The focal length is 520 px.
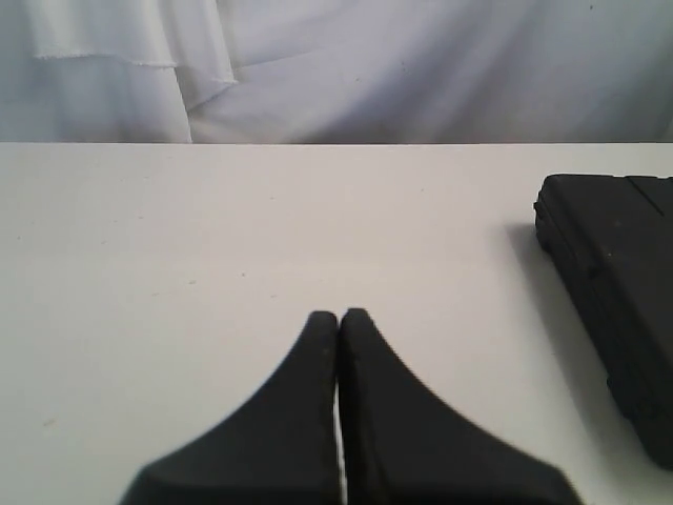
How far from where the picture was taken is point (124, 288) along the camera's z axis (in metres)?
0.438

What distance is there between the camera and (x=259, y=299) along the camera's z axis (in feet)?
1.389

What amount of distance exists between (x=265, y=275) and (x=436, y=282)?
0.484ft

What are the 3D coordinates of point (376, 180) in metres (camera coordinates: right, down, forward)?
(0.049, -0.057, 0.601)

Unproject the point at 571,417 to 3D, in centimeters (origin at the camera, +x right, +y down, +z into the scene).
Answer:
(14.7, 11.6, 32.4)

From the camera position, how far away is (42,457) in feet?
1.003

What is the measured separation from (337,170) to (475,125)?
37.1 cm

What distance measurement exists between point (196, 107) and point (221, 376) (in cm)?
65.2

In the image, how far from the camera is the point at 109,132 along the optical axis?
88.4cm

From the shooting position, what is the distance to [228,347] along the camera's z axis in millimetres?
378

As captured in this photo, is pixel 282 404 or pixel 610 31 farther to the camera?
pixel 610 31

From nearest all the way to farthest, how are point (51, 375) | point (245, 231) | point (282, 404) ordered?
point (282, 404) → point (51, 375) → point (245, 231)

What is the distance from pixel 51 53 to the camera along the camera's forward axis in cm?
79.5

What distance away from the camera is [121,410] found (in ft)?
1.093

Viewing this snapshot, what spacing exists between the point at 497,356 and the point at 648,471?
10.7 centimetres

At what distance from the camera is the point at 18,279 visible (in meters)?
0.450

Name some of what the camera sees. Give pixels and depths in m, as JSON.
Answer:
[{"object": "case", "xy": [615, 274], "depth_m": 0.345}]

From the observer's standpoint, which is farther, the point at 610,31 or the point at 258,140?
the point at 258,140
